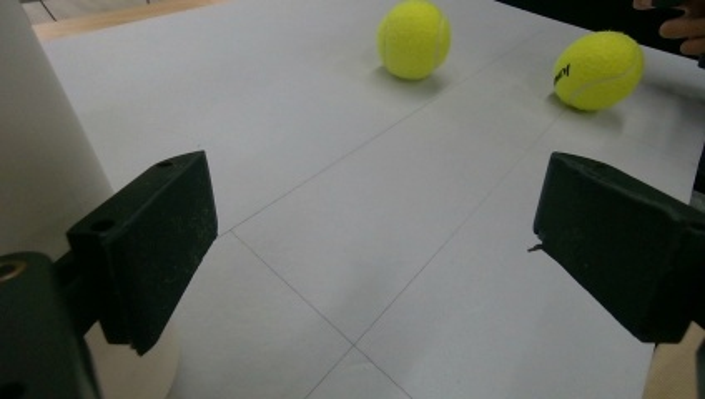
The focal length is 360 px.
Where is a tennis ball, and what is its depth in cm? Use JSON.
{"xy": [597, 68], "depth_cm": 29.3}
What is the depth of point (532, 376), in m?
0.147
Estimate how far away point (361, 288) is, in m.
0.168
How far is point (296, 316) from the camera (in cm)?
15.4
